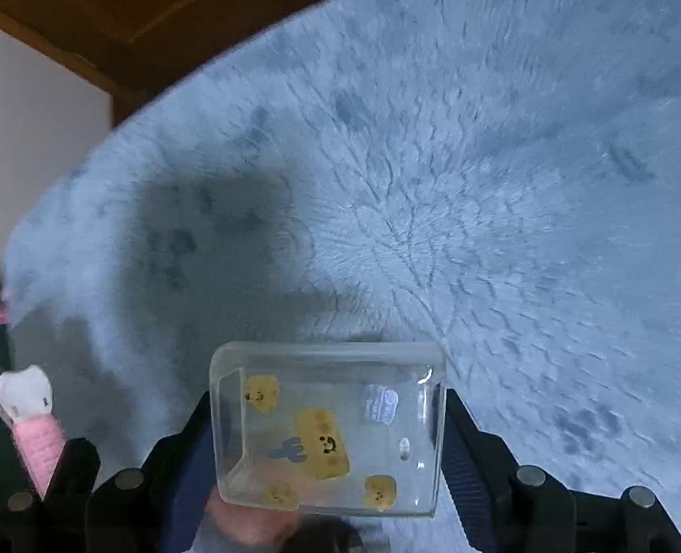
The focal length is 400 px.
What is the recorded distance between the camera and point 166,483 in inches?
2.78

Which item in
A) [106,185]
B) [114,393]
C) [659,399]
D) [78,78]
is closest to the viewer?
[659,399]

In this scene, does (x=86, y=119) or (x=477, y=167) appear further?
(x=86, y=119)

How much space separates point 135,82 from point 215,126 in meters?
1.21

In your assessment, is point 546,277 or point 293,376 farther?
point 546,277

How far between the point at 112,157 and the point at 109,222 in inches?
1.88

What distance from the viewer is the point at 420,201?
171 mm

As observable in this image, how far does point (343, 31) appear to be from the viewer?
0.19m

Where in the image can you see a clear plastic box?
[326,433]

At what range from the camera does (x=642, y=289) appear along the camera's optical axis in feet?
0.45

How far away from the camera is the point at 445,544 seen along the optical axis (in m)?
0.15

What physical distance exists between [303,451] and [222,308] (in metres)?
0.11

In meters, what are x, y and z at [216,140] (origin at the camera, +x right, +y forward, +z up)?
(-0.068, 0.206, 0.076)

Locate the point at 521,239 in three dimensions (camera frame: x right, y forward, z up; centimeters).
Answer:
(7.6, 15.7, 1.6)

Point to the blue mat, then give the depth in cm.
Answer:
[553, 193], 15.4 cm

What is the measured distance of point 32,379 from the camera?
0.14m

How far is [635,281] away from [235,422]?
0.16m

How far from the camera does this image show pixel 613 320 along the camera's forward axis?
141 millimetres

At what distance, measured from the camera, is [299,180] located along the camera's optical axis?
189 millimetres
